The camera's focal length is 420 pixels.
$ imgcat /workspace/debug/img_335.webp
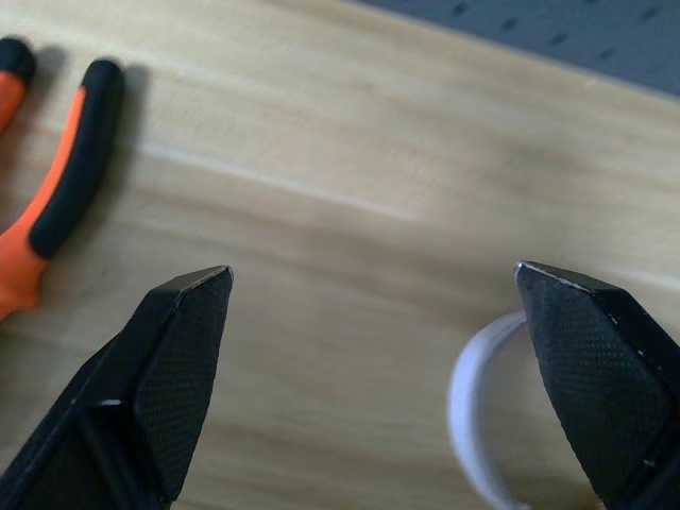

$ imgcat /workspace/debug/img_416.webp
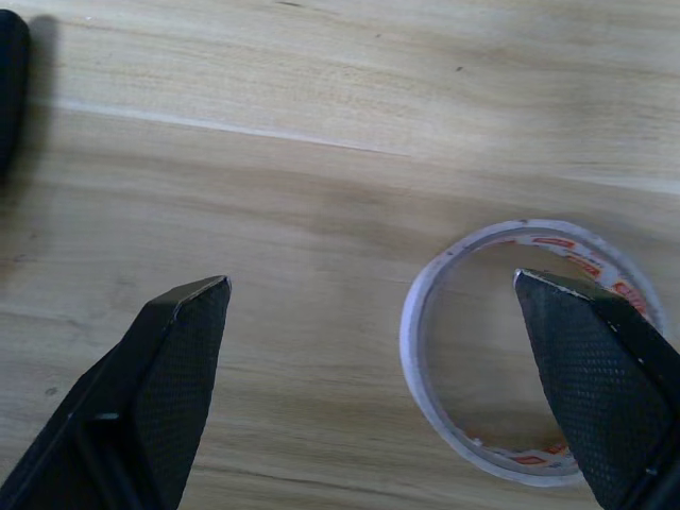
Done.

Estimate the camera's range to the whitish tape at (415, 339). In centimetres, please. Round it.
Roughly 14 centimetres from the viewpoint.

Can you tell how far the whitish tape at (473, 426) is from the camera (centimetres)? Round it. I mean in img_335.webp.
It's 15 centimetres away.

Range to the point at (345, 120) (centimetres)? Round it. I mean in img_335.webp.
Depth: 19 centimetres.

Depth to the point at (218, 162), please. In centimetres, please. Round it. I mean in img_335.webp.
I'd estimate 17 centimetres.

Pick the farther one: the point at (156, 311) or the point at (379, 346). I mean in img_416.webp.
The point at (379, 346) is the farther one.

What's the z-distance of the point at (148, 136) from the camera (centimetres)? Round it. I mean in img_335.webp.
Roughly 17 centimetres from the viewpoint.

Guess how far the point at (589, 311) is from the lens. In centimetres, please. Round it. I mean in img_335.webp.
I'd estimate 7 centimetres.

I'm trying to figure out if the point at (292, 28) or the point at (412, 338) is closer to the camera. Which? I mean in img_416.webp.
That's the point at (412, 338).

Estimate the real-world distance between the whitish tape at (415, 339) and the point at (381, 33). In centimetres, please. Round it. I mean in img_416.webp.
They're about 13 centimetres apart.

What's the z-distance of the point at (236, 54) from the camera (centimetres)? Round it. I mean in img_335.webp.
It's 19 centimetres away.

